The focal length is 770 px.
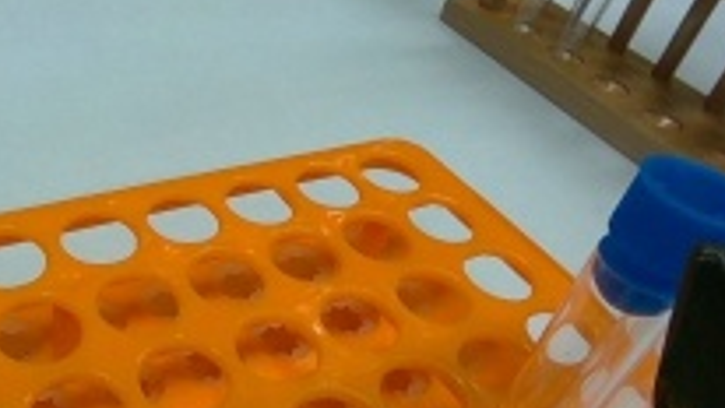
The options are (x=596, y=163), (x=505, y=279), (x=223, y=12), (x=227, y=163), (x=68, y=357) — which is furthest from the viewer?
(x=223, y=12)

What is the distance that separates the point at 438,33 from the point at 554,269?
256 millimetres

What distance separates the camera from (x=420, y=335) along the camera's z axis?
0.585 ft

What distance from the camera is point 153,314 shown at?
16.5cm

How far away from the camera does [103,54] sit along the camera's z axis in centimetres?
33.7

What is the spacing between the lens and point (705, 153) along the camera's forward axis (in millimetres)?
369

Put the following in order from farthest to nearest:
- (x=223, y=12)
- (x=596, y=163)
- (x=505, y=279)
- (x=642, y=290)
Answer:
(x=223, y=12) > (x=596, y=163) > (x=505, y=279) > (x=642, y=290)

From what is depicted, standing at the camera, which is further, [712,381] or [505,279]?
[505,279]

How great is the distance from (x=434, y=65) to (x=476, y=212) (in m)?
0.200

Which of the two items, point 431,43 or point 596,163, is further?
point 431,43

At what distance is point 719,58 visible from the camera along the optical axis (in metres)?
0.502

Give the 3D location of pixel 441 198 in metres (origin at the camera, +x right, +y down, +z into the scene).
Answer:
(0.021, -0.001, 0.225)

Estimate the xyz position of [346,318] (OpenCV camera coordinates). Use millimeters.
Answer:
(-4, 27, 181)

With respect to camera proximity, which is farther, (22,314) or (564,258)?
(564,258)

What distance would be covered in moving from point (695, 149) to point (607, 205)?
5.8cm

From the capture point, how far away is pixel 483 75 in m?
0.412

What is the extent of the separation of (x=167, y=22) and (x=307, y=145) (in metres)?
0.115

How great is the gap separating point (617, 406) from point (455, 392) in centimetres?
3.2

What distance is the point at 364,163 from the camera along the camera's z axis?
0.230 m

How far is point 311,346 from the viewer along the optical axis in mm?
167

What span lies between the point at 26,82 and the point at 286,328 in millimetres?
198

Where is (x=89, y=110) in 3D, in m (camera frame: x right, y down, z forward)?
(-0.111, -0.039, 0.300)

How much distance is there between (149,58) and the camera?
34.3 centimetres
